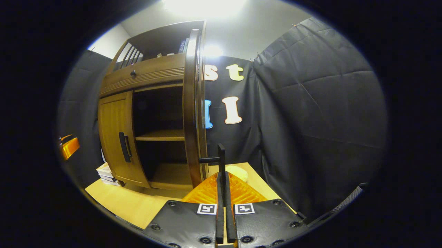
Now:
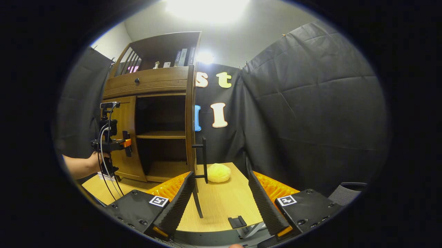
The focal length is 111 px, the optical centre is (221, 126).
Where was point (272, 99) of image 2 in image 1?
[291, 90]
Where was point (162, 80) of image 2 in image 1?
[161, 70]
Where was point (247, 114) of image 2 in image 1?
[262, 109]
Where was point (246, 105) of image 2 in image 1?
[261, 99]
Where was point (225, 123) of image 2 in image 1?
[239, 119]
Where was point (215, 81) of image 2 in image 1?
[225, 73]
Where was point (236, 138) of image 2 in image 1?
[251, 135]
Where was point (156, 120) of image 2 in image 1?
[162, 118]
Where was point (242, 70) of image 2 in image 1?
[254, 62]
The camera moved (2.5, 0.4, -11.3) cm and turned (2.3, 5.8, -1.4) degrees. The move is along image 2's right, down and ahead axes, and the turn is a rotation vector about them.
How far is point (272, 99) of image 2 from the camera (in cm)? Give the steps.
Same point in image 1: (291, 90)
Lens distortion: too large to triangulate
Depth ≈ 83.2 cm
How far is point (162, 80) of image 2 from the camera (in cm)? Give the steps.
Same point in image 1: (161, 70)
Lens distortion: too large to triangulate
Depth ≈ 44.2 cm
